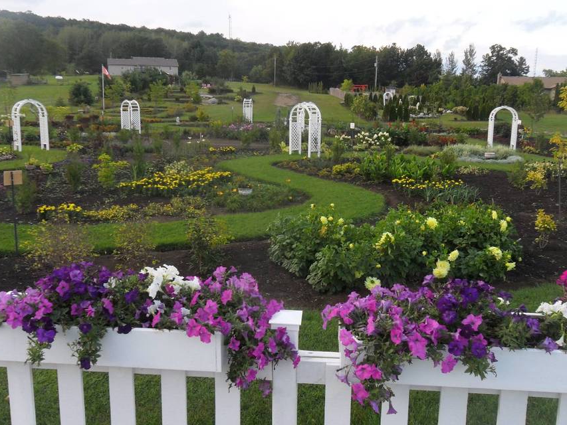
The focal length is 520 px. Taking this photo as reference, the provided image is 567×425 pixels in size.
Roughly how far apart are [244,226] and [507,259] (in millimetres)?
3415

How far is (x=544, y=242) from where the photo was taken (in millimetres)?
6053

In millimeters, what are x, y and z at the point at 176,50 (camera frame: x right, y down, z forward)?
(-13232, -20006, 64157)

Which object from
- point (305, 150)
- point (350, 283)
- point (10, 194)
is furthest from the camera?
point (305, 150)

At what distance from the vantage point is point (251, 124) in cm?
2321

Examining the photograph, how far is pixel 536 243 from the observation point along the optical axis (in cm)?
612

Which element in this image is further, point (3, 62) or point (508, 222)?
point (3, 62)

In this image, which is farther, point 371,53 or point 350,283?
point 371,53

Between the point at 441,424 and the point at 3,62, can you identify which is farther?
the point at 3,62

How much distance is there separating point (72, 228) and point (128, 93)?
35.9 meters

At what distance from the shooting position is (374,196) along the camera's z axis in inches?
354

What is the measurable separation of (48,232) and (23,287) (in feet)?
2.15

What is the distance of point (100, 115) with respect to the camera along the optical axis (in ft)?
96.7

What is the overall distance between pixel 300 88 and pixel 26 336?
55975 millimetres

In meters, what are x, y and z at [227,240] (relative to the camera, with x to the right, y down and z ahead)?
(-0.67, 0.33, 6.21)

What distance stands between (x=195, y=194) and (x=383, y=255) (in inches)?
207

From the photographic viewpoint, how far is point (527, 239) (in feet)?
20.7

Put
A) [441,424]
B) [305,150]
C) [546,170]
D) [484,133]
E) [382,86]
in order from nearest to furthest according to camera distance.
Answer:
[441,424] → [546,170] → [305,150] → [484,133] → [382,86]

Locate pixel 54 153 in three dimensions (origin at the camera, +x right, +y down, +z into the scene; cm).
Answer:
(-671, -174, 1516)

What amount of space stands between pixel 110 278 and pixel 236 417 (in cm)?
65

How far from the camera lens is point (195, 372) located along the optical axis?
1754 mm

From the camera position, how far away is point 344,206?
8.31m

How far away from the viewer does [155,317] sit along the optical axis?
5.44ft
